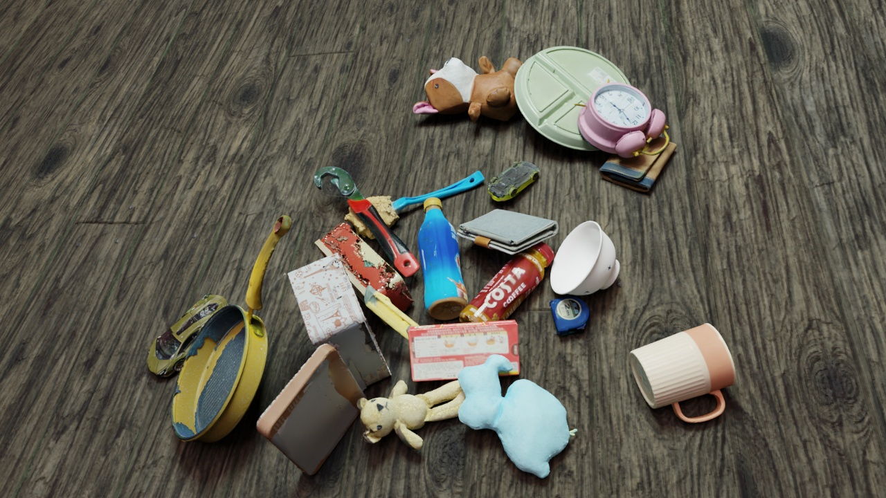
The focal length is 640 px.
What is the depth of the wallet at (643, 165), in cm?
107.4
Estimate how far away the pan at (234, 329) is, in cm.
88.6
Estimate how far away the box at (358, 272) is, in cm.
100.3
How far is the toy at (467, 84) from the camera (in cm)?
119.8
